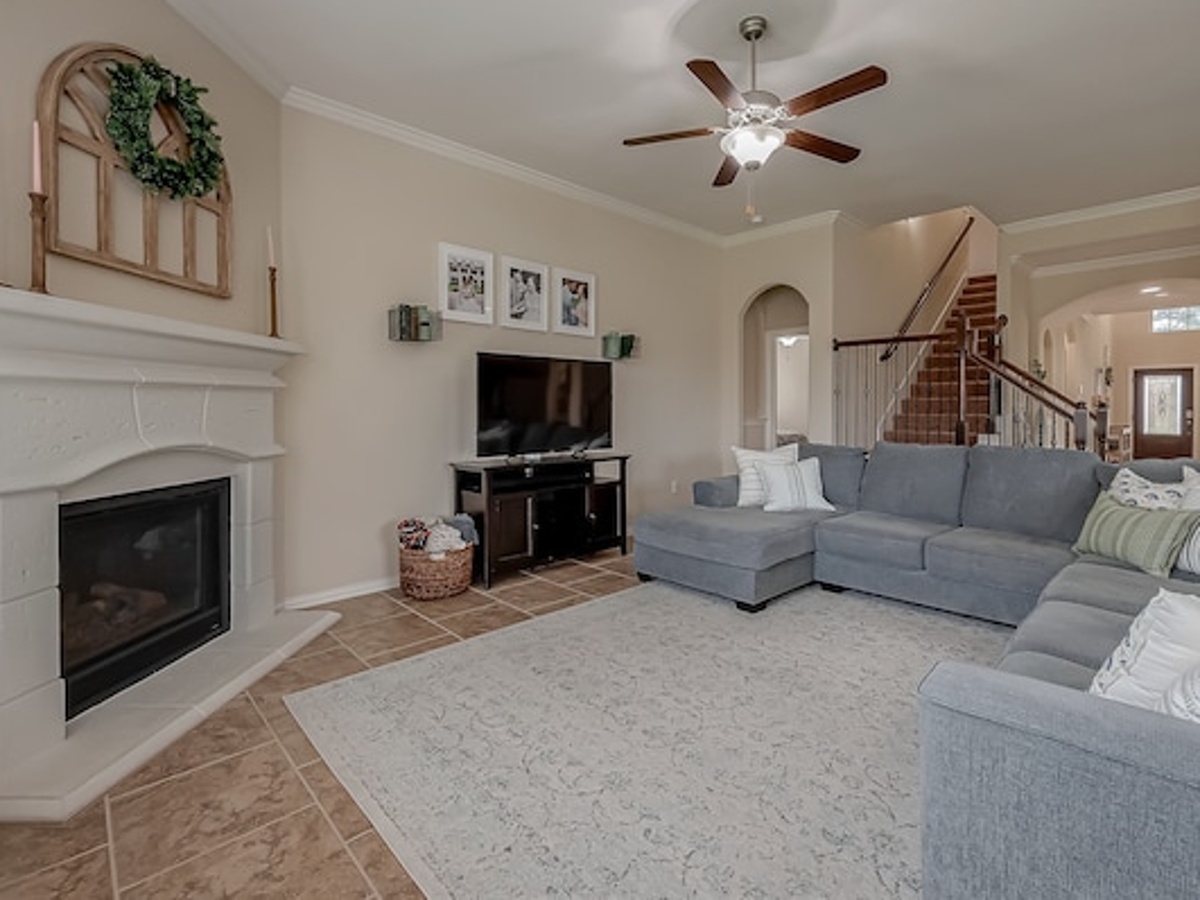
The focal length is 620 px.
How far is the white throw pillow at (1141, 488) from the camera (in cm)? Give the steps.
Opposite edges: (1109, 483), (1181, 504)
Actual span ≈ 35.9 cm
Span in pixels = √((1181 − 1109)² + (504 − 483)²) = 75 px
Distance = focal length × actual span ÷ span in pixels = 620 × 35.9 ÷ 75 = 296.8 cm
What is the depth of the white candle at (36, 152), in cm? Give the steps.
Opposite edges: (37, 120), (37, 193)
Actual span ≈ 23.6 cm
Span in pixels = 193 − 120 = 73 px
Distance = focal length × actual span ÷ span in pixels = 620 × 23.6 ÷ 73 = 200.4 cm
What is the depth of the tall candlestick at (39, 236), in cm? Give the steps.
Opposite edges: (37, 191), (39, 293)
Actual span ≈ 33.2 cm
Span in pixels = √((39 − 37)² + (293 − 191)²) = 102 px
Distance = focal length × actual span ÷ span in pixels = 620 × 33.2 ÷ 102 = 201.8 cm
